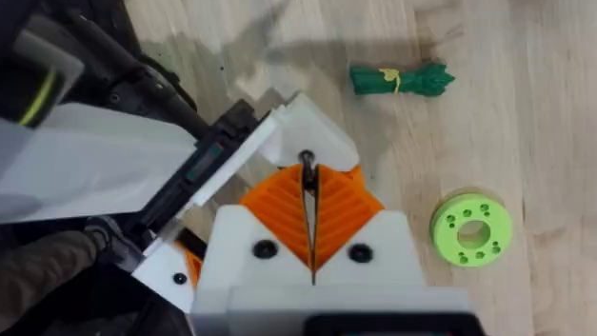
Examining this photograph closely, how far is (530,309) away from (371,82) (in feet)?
1.201

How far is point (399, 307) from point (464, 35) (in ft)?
1.101

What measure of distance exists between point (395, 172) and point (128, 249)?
1.325 m

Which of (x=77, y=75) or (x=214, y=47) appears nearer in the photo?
(x=77, y=75)

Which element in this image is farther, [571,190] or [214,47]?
[571,190]

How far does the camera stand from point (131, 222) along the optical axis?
0.220 meters

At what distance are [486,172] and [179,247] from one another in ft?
1.111

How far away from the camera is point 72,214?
0.561 ft

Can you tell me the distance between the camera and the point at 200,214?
43.0cm

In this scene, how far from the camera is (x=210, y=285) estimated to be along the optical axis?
12.7 cm

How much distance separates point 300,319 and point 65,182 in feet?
0.385

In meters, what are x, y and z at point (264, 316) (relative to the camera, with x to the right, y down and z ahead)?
(-0.011, 0.046, 0.109)

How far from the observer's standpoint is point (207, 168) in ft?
0.659

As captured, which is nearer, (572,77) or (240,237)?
(240,237)

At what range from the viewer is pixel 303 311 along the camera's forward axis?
106mm

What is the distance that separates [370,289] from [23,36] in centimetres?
13.0

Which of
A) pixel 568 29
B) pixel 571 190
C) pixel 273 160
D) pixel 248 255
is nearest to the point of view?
pixel 248 255

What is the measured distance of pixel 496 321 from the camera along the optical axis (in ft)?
1.492

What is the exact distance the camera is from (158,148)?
7.05 inches

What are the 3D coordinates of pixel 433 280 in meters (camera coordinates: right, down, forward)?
(0.172, 0.143, 0.441)

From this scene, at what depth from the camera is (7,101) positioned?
97mm

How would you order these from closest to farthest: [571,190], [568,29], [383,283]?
[383,283]
[568,29]
[571,190]

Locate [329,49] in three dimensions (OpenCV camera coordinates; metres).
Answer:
(0.033, -0.125, 0.364)
